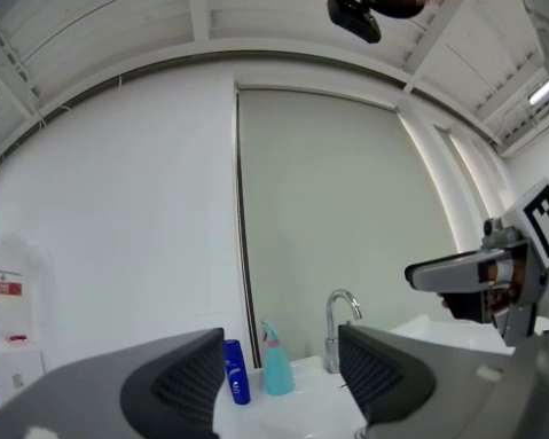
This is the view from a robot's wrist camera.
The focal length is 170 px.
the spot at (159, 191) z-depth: 62 centimeters
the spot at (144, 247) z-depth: 52 centimeters
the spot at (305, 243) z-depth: 77 centimeters
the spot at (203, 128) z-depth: 78 centimeters
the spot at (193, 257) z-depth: 53 centimeters
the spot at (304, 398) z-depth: 28 centimeters
